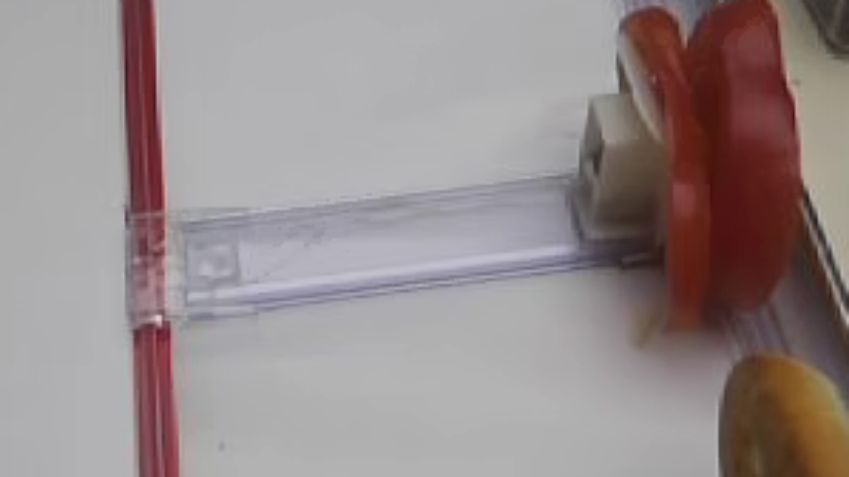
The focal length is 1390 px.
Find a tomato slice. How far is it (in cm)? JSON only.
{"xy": [648, 55], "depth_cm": 36.8}
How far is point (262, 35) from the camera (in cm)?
45.8
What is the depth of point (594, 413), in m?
0.372
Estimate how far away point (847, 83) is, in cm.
43.1
